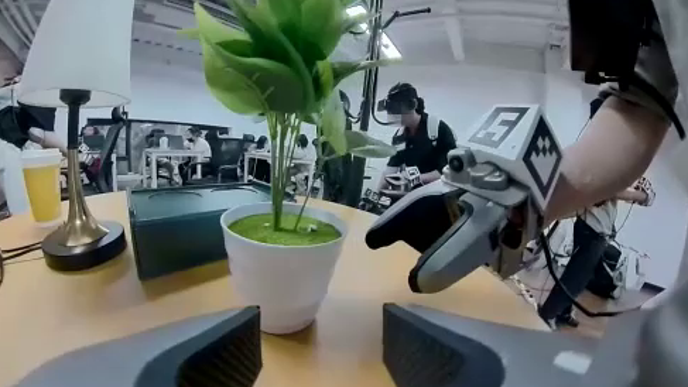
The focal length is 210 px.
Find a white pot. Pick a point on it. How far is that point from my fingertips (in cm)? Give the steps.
Where the fingertips would meet: pixel (329, 298), depth: about 11.0 cm
White pot: pixel (286, 280), depth: about 14.6 cm
Forward = object depth - fingertip depth = 14.6 - 11.0 = 3.6 cm
Right of the fingertips: about -2.9 cm
Down from the fingertips: about 0.4 cm
Total distance = sqrt(forward^2 + right^2 + down^2) = sqrt(3.6^2 + (-2.9)^2 + 0.4^2) = 4.6 cm
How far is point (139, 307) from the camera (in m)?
0.16
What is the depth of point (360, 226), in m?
0.51
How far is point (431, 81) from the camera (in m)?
2.93
